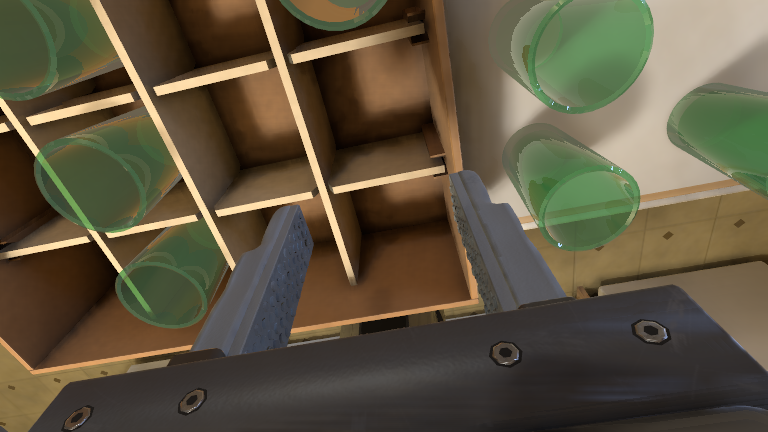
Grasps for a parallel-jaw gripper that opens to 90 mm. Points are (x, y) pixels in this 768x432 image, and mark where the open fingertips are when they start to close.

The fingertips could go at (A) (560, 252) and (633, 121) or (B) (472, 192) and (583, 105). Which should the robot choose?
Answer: A

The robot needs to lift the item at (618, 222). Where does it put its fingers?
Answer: [[515, 226], [619, 140]]

